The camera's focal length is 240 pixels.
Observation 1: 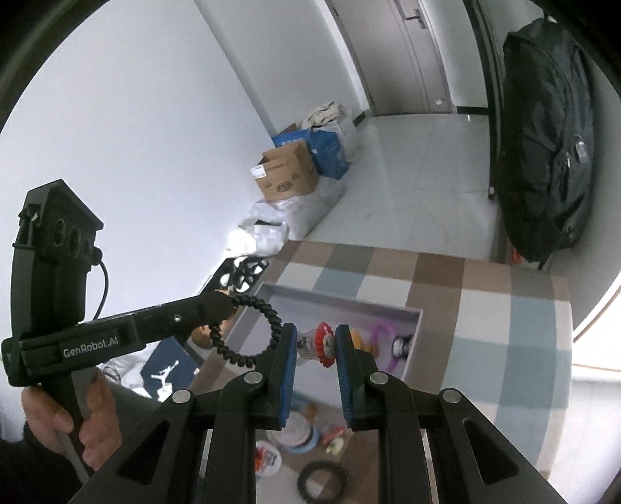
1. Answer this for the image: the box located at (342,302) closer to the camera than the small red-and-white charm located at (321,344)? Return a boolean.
false
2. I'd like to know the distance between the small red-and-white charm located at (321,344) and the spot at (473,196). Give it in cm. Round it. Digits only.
114
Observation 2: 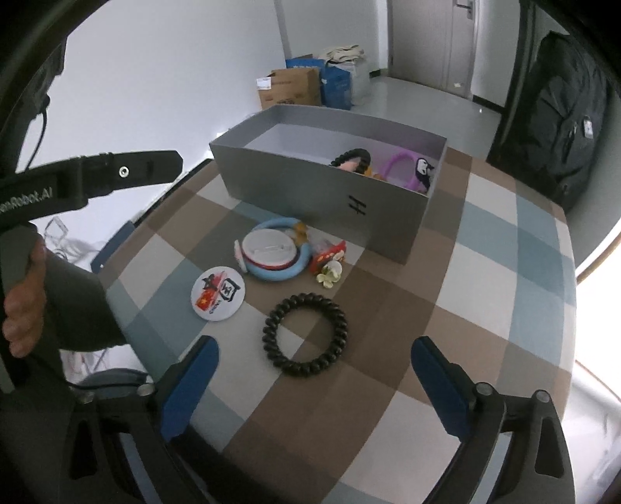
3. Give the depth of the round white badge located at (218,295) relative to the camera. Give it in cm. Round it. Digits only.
16
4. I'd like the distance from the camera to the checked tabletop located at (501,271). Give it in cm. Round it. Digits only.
15
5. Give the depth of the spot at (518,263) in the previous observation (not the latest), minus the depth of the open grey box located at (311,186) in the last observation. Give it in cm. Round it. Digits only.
45
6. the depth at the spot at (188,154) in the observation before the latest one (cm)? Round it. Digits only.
86
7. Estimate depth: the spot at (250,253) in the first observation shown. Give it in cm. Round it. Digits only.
112
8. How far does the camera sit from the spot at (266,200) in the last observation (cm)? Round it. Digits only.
20
